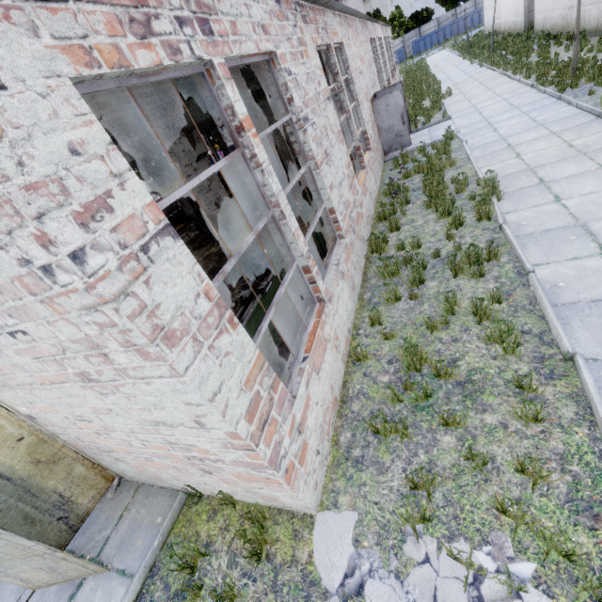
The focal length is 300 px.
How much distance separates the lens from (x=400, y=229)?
301 inches

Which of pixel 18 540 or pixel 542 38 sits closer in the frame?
pixel 18 540

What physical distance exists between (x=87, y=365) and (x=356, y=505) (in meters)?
3.06

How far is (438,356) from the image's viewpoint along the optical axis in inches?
172

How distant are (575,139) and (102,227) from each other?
10696 millimetres

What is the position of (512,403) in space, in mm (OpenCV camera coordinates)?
(2453, 1196, 3496)

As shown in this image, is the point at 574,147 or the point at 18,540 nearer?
the point at 18,540

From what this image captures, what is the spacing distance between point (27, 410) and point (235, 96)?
4.50 meters

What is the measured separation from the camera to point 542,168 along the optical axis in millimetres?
7215

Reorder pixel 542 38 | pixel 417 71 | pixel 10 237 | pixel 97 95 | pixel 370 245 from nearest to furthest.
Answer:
1. pixel 10 237
2. pixel 97 95
3. pixel 370 245
4. pixel 542 38
5. pixel 417 71

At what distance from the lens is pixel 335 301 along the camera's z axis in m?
5.00

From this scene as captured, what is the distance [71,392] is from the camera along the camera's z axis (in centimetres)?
289

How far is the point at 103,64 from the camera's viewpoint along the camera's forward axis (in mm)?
1908

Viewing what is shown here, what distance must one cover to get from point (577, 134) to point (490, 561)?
10.0 m

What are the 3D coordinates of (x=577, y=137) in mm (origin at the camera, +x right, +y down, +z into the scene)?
(7054, -4170, 7691)

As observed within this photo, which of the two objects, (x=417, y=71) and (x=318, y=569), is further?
(x=417, y=71)

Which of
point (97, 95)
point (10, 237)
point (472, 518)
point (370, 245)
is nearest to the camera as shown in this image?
point (10, 237)

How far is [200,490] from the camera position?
4117mm

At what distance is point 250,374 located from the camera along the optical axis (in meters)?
2.74

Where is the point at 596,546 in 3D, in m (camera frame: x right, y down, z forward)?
(2.39, 1.98, 2.43)

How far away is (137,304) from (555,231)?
6.70m

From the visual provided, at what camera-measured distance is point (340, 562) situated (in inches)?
118

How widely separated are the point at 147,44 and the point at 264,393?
2.98m
